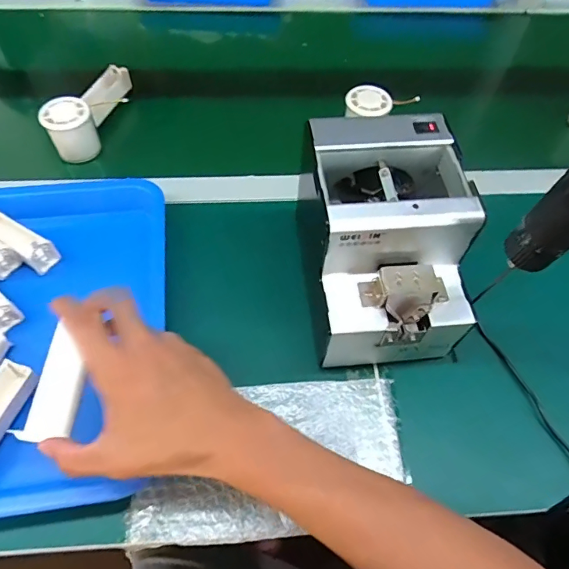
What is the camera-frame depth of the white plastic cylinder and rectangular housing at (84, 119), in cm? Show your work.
Edge pixels: (40, 125), (129, 73)
Real size across the line of sight: about 13.4 cm
Apparent size = sqrt((129 - 40)^2 + (125 - 73)^2) = 103 px
Focal length: about 450 px
Depth = focal length * real size / apparent size = 450 * 13.4 / 103 = 58.5 cm
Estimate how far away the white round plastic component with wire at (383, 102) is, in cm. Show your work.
Edge pixels: (345, 101), (419, 101)
Real size across the line of sight: about 9.6 cm
Apparent size = 419 - 345 = 74 px
Depth = focal length * real size / apparent size = 450 * 9.6 / 74 = 58.4 cm
